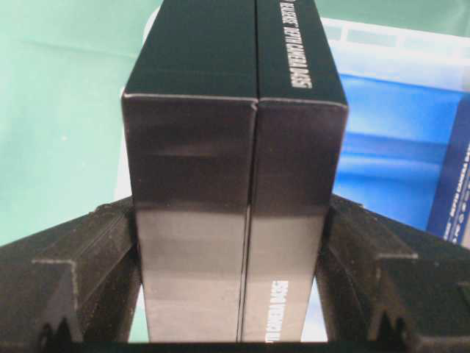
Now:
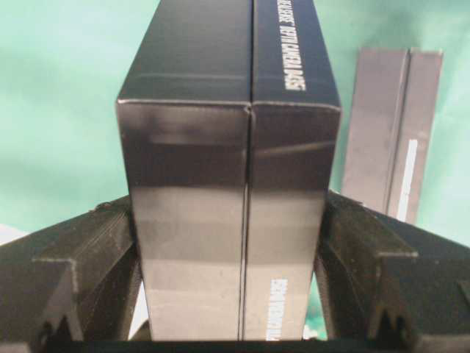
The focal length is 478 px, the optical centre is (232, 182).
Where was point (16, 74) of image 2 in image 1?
out of view
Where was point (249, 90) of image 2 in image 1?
moved
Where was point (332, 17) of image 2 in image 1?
hidden
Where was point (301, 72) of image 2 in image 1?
moved
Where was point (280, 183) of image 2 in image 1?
moved
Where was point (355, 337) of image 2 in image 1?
on the gripper
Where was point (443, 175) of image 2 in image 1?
out of view
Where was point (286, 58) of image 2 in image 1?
moved
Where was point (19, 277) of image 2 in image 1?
on the gripper
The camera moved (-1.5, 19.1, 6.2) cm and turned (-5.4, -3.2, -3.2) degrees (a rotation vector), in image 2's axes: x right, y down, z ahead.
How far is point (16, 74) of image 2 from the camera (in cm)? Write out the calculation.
Same point in image 1: out of view, so can't triangulate
Depth by eye ≈ 47.1 cm
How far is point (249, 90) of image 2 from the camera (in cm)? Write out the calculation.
Same point in image 1: it moved, so can't triangulate
Depth by eye ≈ 10.2 cm
